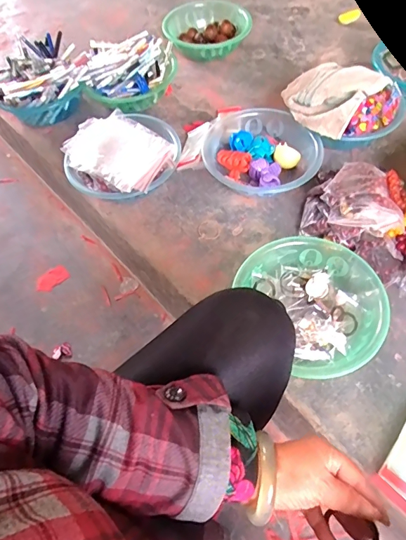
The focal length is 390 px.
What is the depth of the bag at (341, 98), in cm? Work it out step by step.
Opposite edges: (361, 65), (302, 126)
Real size ≈ 17.6 cm
Apparent size = sqrt((361 - 302)^2 + (126 - 65)^2) = 85 px
Depth = focal length * real size / apparent size = 390 * 17.6 / 85 = 80.8 cm
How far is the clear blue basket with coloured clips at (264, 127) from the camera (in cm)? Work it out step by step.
Opposite edges: (201, 152), (324, 152)
Real size ≈ 25.8 cm
Apparent size = 324 - 201 = 123 px
Depth = focal length * real size / apparent size = 390 * 25.8 / 123 = 81.8 cm
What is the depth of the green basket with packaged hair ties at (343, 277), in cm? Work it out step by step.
Opposite edges: (277, 239), (363, 366)
Real size ≈ 25.4 cm
Apparent size = sqrt((363 - 277)^2 + (366 - 239)^2) = 153 px
Depth = focal length * real size / apparent size = 390 * 25.4 / 153 = 64.7 cm
